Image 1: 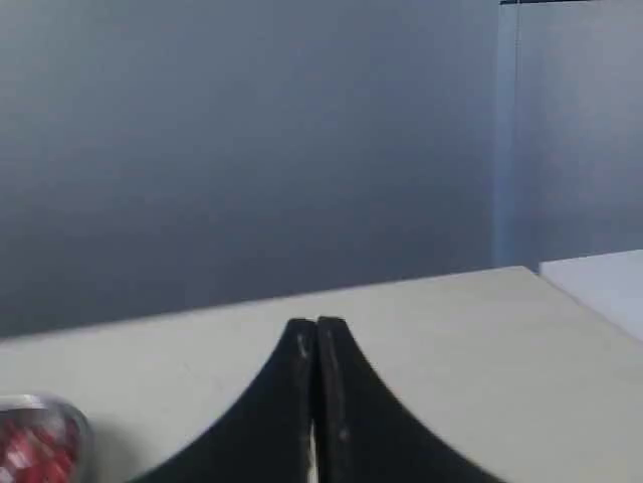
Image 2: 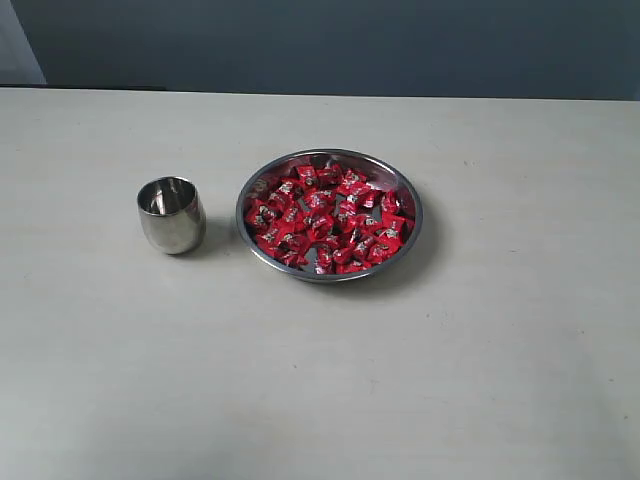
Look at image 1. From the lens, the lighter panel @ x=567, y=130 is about 81 cm away.
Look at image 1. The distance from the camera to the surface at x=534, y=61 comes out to 78 cm.
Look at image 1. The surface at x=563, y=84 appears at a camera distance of 79 cm.
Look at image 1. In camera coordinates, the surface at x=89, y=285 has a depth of 78 cm.
